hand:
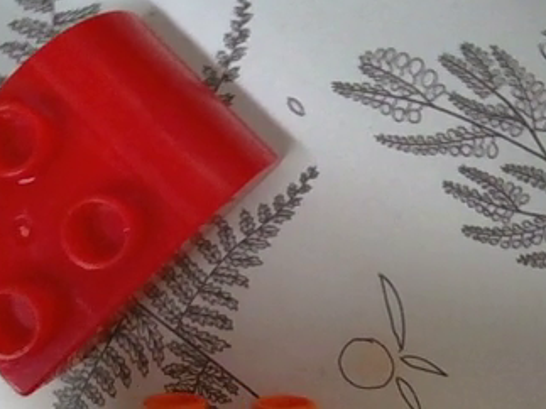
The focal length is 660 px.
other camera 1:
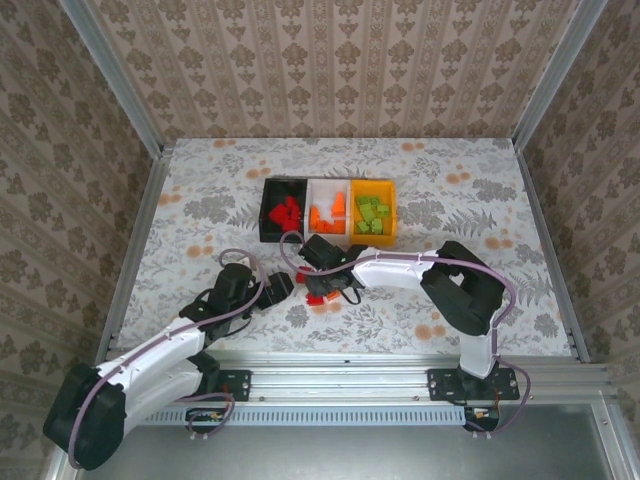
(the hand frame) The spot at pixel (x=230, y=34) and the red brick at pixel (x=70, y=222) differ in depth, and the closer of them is the red brick at pixel (x=70, y=222).
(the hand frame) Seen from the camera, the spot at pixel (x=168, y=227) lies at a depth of 3 inches.
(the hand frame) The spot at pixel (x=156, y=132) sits 3 inches from the camera.
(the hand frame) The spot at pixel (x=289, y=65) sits 4 inches from the camera.
